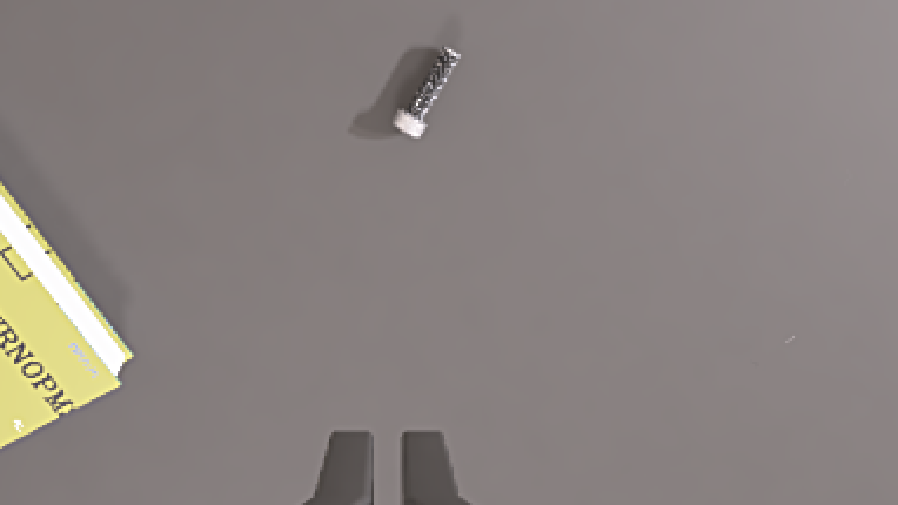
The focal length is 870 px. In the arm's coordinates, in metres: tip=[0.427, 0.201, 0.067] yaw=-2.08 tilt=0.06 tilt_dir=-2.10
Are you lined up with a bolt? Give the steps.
Bolt: at (426, 95)
Spot straight below the gripper: (368, 275)
Error right in the image: about 0.017 m
Error up in the image: about 0.059 m
Image right, in the arm's axes = (cos(yaw), sin(yaw)) = (cos(-2.08), sin(-2.08)) = (-0.487, -0.873)
Image up, in the arm's axes = (-sin(yaw), cos(yaw)) = (0.873, -0.487)
Move = error right * image right + error up * image up = 0.017 * (-0.487, -0.873) + 0.059 * (0.873, -0.487) = (0.043, -0.044) m
New position = tip + move = (0.427, 0.201) + (0.043, -0.044) = (0.470, 0.157) m
Distance to move = sqrt(0.043^2 + (-0.044)^2) = 0.062 m
Lined up (within 0.02 m)? 0.062 >= 0.02, so no
